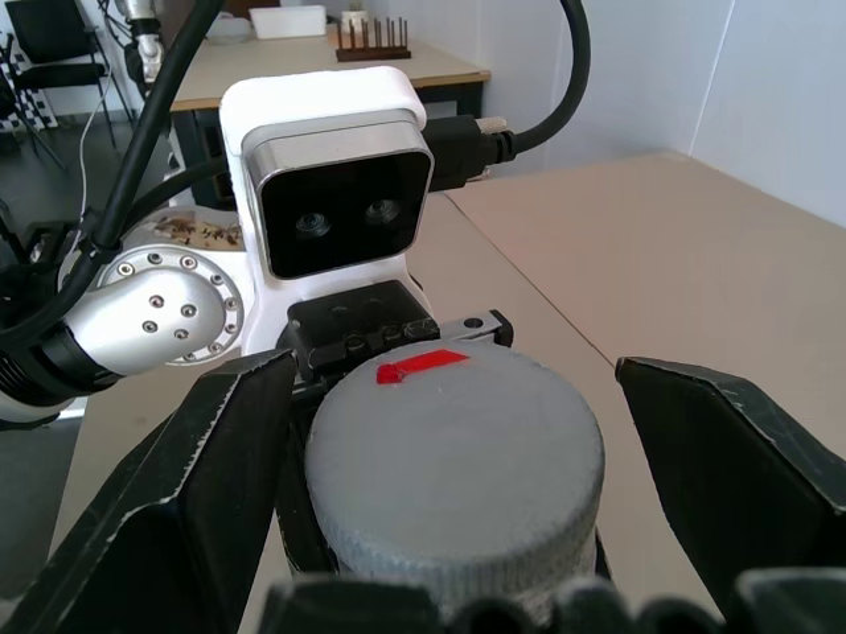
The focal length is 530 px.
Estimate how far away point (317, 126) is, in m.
0.116
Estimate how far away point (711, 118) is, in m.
0.779
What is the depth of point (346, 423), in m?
0.088
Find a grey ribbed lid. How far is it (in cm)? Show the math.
Location: (450, 462)
Edges: (306, 458), (602, 487)
Size in pixels = sqrt((602 - 306)**2 + (487 - 458)**2) = 297 px
Real size ~ 4.5 cm
Depth = focal length * real size / size in pixels = 530 * 4.5 / 297 = 8.0 cm
